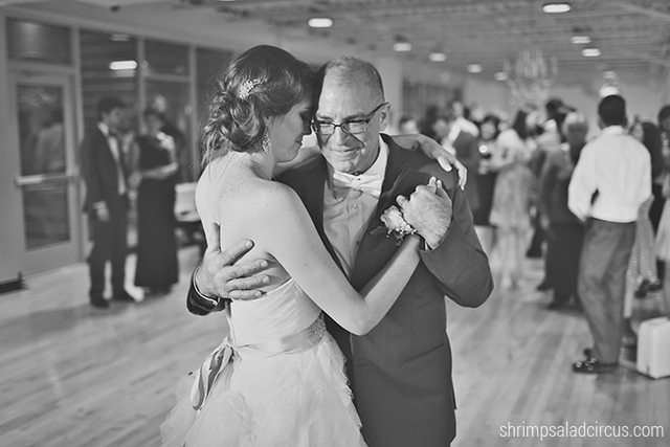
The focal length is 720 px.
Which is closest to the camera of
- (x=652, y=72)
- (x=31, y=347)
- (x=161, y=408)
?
(x=161, y=408)

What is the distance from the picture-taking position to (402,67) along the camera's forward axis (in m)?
18.5

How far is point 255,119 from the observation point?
1644 millimetres

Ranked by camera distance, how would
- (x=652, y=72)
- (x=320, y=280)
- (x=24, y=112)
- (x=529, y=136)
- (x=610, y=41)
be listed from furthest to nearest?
(x=652, y=72) → (x=610, y=41) → (x=529, y=136) → (x=24, y=112) → (x=320, y=280)

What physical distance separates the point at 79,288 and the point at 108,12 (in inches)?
126

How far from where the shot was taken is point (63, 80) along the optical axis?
7887 millimetres

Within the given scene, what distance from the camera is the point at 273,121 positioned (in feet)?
5.46

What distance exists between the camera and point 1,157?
7031 mm

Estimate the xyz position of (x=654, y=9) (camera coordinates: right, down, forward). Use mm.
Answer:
(3789, -2530, 8523)

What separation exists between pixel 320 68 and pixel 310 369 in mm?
718

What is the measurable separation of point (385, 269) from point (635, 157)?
10.7 feet

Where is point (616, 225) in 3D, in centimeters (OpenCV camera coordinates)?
(174, 1, 445)

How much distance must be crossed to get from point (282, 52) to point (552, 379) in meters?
3.45

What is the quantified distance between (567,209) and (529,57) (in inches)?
257

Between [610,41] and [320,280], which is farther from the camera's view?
[610,41]

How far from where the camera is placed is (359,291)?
1733 millimetres

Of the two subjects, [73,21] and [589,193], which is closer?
[589,193]

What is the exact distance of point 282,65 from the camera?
1638 millimetres

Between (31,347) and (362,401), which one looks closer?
(362,401)

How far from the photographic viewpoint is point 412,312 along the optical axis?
5.92 ft

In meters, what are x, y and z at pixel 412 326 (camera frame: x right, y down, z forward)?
(0.20, 0.26, 1.81)

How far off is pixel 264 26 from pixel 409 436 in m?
9.55

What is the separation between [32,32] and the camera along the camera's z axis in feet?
24.5
